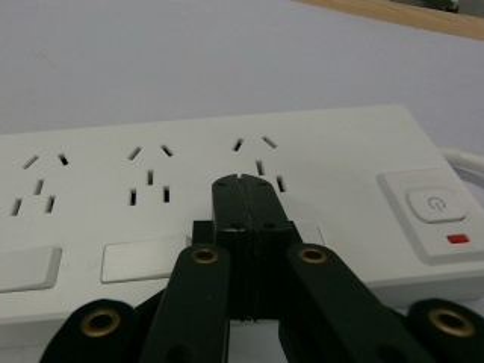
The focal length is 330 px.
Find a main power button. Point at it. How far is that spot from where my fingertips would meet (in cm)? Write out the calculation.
Where the fingertips would meet: at (236, 206), depth ~ 11.2 cm
Main power button: at (434, 203), depth ~ 11.5 cm
Forward = object depth - fingertip depth = 11.5 - 11.2 = 0.3 cm
Right of the fingertips ~ 7.0 cm
Down from the fingertips ~ -0.1 cm
Distance = sqrt(forward**2 + right**2 + down**2) = sqrt(0.3**2 + 7.0**2 + (-0.1)**2) = 7.0 cm
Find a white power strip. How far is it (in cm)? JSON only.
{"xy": [46, 227], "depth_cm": 11.6}
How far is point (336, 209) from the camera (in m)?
0.117
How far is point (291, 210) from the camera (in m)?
0.117
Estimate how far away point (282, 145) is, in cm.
13.8
